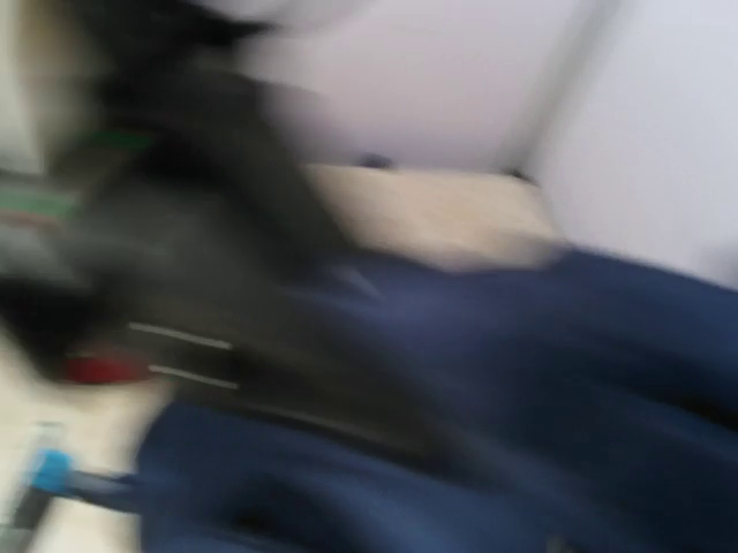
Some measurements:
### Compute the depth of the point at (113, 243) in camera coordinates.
approx. 4.1 in

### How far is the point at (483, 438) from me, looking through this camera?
approx. 4.4 in

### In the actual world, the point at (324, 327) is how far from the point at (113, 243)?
approx. 1.7 in

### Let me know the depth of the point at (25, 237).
approx. 3.9 in

